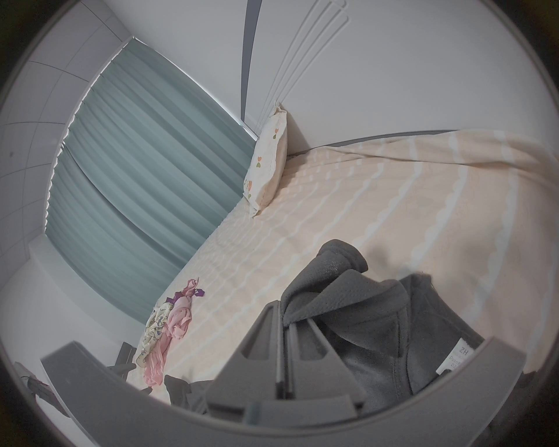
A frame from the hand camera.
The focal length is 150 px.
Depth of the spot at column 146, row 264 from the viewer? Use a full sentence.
Relative to the camera, the spot at column 146, row 264 sits at a depth of 138.7 centimeters.
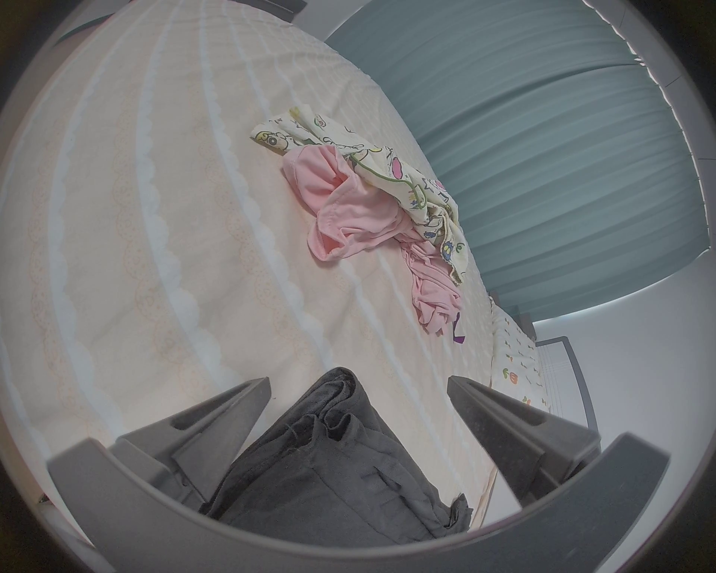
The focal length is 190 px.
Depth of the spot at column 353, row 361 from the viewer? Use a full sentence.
Relative to the camera, the spot at column 353, row 361 sits at a depth of 18.7 centimeters.
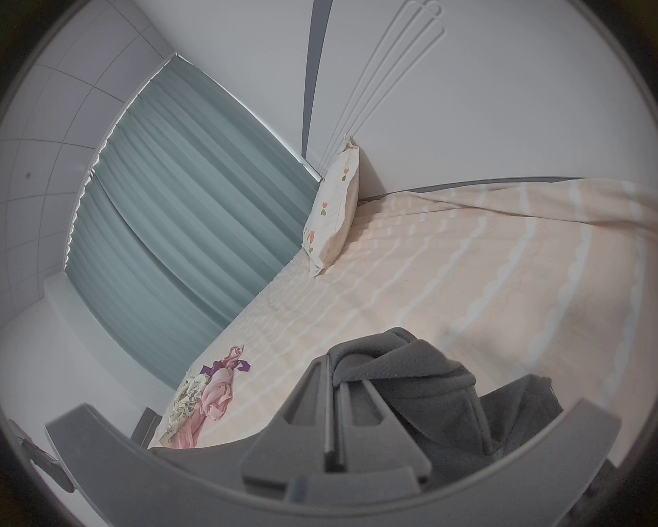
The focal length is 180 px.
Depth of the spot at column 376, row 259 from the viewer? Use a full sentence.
Relative to the camera, the spot at column 376, row 259 sits at a depth of 38.9 centimeters.
